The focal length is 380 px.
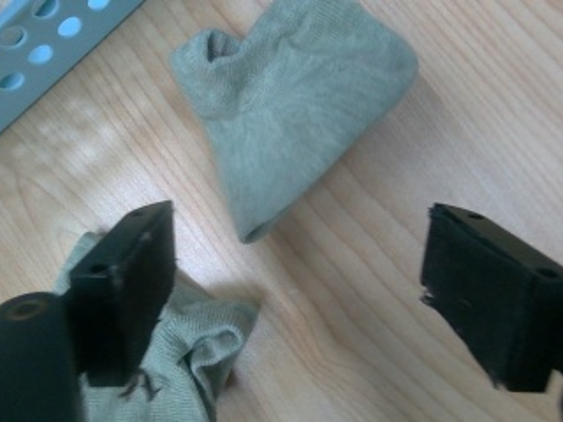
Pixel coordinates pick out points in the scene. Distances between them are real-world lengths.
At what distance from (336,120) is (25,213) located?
0.450ft

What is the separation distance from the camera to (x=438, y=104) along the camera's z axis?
161 mm

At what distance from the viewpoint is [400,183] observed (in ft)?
0.53

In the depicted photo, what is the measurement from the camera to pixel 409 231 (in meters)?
0.16

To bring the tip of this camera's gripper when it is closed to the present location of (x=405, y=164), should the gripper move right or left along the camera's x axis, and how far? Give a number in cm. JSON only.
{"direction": "right", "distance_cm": 4.8}

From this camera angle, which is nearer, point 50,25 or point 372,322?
point 50,25

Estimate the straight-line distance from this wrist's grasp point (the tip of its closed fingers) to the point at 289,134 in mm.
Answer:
54

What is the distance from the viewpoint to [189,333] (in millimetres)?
122

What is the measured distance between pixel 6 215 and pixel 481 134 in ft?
0.67

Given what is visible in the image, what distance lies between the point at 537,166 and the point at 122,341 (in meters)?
0.17

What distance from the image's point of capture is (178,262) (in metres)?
0.16

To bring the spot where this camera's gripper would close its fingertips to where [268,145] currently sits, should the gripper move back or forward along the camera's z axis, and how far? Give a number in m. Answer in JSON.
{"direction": "forward", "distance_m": 0.041}

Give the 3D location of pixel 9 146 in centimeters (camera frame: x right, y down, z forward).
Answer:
(-11.7, -2.8, 15.8)

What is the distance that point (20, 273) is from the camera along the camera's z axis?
15.9cm

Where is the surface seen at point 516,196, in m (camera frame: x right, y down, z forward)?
(0.097, -0.006, 0.162)

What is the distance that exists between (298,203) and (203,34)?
0.08 m

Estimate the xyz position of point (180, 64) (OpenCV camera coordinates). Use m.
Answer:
(-0.042, -0.060, 0.155)

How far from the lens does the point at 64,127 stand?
0.16 meters

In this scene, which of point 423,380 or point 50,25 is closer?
point 50,25

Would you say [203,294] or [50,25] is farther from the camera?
[203,294]

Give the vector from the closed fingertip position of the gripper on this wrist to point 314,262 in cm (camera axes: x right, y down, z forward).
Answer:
(1.1, 1.5, 4.9)

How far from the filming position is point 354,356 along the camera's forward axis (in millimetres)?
162

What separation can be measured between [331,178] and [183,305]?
78mm

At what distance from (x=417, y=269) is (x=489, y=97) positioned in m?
0.08

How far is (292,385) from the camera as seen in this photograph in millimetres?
162
